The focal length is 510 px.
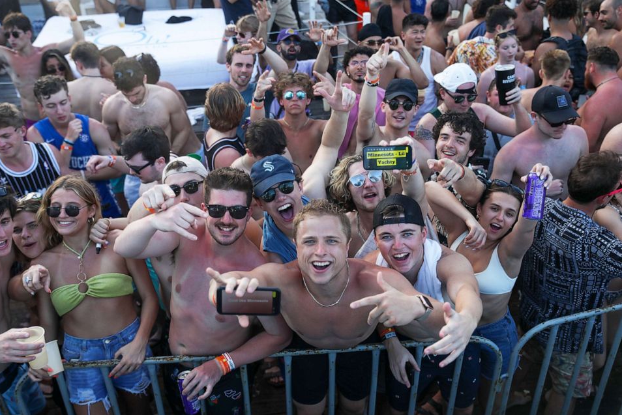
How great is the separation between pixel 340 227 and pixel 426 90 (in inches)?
139

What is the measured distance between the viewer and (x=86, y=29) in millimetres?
8660

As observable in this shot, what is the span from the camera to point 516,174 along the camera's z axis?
4.00 metres

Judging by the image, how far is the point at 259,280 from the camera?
256cm

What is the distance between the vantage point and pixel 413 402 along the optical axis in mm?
2925

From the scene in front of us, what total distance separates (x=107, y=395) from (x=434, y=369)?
6.28 feet

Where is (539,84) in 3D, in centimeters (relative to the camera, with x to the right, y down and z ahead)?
(271, -146, 610)

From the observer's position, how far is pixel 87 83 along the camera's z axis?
216 inches

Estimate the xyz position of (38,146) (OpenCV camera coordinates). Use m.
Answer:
(-2.20, -0.49, 4.15)

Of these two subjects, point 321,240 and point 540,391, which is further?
point 540,391

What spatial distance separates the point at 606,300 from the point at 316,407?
7.12 feet

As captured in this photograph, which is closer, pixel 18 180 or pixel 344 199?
pixel 344 199

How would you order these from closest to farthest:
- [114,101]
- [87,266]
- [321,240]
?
1. [321,240]
2. [87,266]
3. [114,101]

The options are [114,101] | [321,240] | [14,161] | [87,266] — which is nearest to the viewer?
[321,240]

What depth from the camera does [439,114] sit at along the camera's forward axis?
14.4 ft

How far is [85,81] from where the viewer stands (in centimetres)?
551

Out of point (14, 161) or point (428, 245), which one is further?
point (14, 161)

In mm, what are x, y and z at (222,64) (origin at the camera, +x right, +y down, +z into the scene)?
(-1260, -2045, 7322)

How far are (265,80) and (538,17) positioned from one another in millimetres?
4667

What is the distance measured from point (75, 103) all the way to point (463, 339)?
4859mm

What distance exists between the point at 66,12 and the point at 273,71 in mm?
3431

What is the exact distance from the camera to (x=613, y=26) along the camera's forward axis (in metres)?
6.13

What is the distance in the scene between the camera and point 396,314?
219cm
